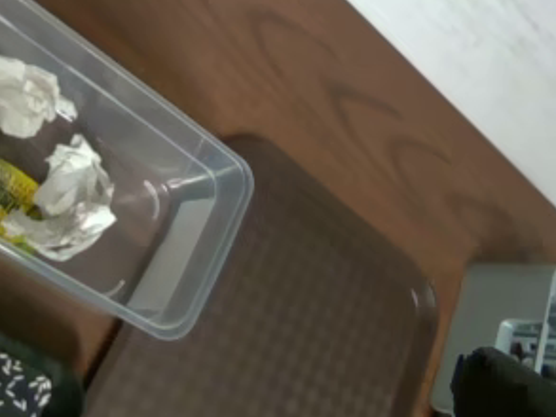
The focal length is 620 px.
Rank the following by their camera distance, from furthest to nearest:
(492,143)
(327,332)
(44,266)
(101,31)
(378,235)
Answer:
(492,143) → (378,235) → (327,332) → (101,31) → (44,266)

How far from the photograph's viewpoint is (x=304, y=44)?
60.7 centimetres

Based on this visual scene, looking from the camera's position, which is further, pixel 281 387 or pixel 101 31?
pixel 281 387

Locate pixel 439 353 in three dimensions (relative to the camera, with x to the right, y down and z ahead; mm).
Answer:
(161, 146, 658)

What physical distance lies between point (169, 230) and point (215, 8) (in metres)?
0.213

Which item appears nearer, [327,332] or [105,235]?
[105,235]

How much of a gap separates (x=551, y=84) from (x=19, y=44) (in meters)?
0.525

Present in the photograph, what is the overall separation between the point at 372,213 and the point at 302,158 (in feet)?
0.327

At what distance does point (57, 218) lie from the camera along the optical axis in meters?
0.408

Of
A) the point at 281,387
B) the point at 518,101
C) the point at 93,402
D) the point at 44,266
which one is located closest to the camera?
the point at 44,266

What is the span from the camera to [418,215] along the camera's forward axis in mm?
675

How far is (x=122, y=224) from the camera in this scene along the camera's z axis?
1.525 feet

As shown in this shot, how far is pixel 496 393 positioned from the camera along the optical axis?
0.276 ft

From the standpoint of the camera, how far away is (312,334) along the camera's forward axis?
566 millimetres

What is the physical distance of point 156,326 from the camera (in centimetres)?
37.6

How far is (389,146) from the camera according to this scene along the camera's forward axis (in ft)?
2.173

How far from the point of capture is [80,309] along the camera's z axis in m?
0.441

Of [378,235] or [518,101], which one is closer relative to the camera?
[378,235]

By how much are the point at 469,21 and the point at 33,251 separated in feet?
1.531

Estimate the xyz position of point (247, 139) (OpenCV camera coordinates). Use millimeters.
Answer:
(-28, -62, 548)

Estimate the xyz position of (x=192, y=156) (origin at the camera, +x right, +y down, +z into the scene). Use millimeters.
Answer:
(-61, -37, 433)

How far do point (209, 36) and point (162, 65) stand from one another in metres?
0.059

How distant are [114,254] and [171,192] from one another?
0.066 metres
